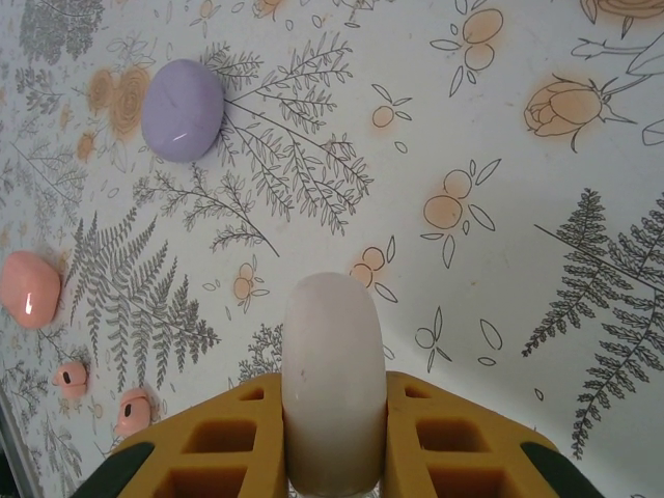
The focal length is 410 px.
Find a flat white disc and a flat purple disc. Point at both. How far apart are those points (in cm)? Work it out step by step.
Flat white disc: pixel (334, 363), depth ≈ 7.3 cm
Flat purple disc: pixel (184, 109), depth ≈ 18.5 cm
Gap across the image ≈ 10.8 cm
Depth gap = 18.5 - 7.3 = 11.2 cm
Distance = sqrt(gap across the image^2 + depth gap^2) = sqrt(10.8^2 + 11.2^2) = 15.6 cm
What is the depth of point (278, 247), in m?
0.173
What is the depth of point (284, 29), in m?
0.181
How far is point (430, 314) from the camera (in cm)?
13.4
